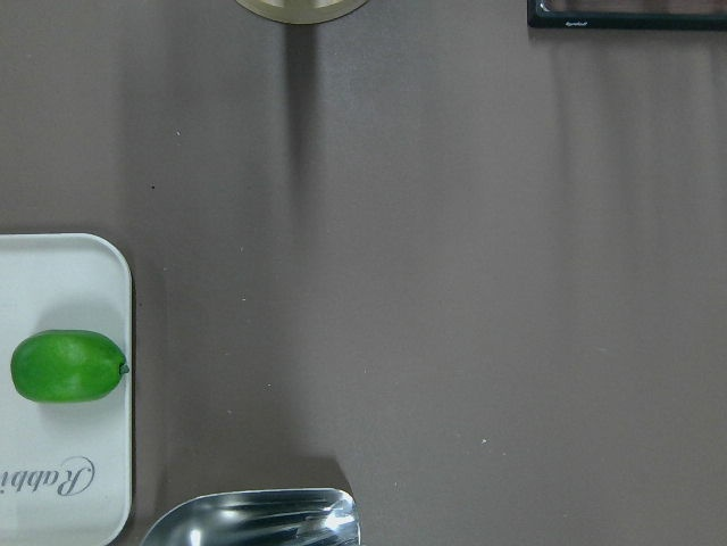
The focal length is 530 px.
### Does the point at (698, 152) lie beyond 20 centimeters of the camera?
yep

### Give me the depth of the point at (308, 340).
around 38.4 centimeters

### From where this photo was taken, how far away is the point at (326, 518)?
around 36.9 centimeters

